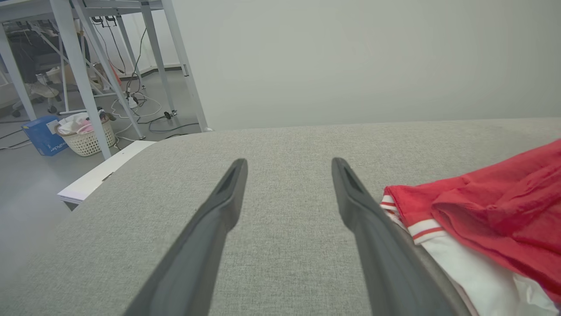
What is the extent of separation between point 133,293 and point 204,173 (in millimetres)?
173

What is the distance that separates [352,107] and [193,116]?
122.1cm

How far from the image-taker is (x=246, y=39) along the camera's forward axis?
57.5 cm

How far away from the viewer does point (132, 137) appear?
131.9cm

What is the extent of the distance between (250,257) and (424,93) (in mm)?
637

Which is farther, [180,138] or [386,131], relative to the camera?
[180,138]

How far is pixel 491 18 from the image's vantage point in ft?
1.558

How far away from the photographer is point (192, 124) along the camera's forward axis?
141.5 cm

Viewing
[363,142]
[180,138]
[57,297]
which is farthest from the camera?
[180,138]

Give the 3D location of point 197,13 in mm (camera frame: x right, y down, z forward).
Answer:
(-219, -363, 554)

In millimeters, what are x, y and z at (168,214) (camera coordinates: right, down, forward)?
(-143, 82, 270)

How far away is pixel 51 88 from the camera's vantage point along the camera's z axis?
2.029m

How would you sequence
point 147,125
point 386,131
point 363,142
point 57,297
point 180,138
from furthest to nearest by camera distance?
point 147,125 → point 180,138 → point 386,131 → point 363,142 → point 57,297

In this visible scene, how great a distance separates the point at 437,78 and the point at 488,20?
16.1 cm

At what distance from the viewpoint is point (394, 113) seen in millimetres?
635

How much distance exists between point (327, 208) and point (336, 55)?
0.462 m

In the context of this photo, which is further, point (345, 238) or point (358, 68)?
point (358, 68)

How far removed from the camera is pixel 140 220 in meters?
0.269

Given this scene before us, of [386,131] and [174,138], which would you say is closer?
[386,131]

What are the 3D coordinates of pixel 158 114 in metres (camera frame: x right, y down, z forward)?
(-0.940, -0.279, 1.630)

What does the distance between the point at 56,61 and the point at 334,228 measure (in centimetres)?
289.7

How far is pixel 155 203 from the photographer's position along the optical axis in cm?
28.9

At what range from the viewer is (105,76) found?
2323 mm
